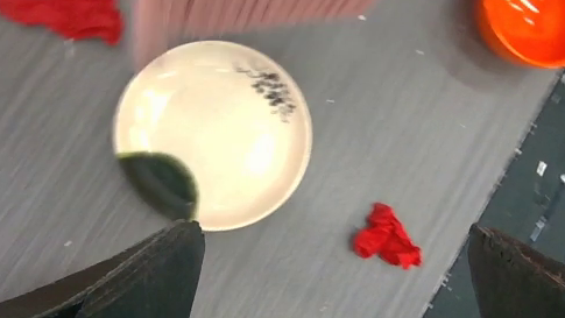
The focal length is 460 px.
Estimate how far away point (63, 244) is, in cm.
35.4
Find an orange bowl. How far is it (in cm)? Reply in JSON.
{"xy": [542, 14], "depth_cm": 41.1}
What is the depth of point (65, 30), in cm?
34.9
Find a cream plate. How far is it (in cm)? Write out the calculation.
Pixel: (212, 127)
Edges: (147, 66), (282, 202)
Span in pixels = sqrt((282 - 147)**2 + (202 - 66)**2) = 192 px
Actual span ~ 15.0 cm
Depth = focal length * actual span / span in pixels = 460 * 15.0 / 192 = 35.9 cm
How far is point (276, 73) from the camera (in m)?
0.38
